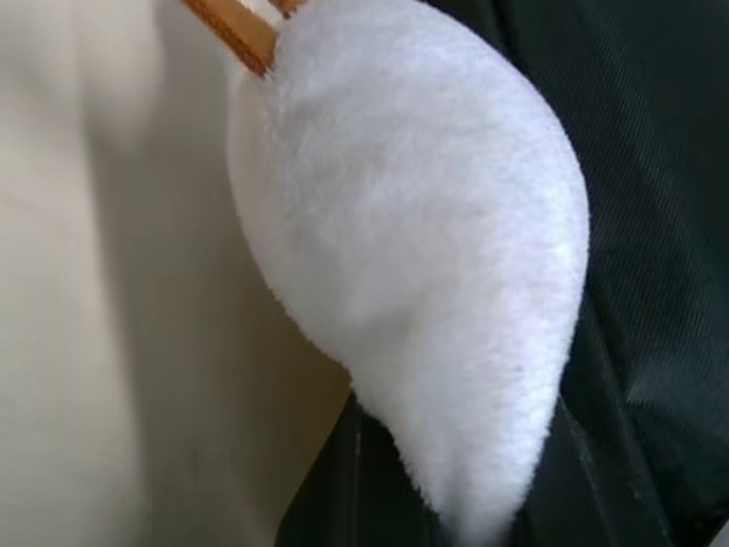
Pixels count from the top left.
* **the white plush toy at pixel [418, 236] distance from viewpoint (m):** 0.06
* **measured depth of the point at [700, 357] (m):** 0.11
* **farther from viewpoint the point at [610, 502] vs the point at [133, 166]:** point at [133, 166]
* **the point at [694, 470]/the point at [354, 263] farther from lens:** point at [694, 470]
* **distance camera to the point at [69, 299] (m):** 0.10
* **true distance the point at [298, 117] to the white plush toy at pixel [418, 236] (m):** 0.02
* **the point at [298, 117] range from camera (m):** 0.07
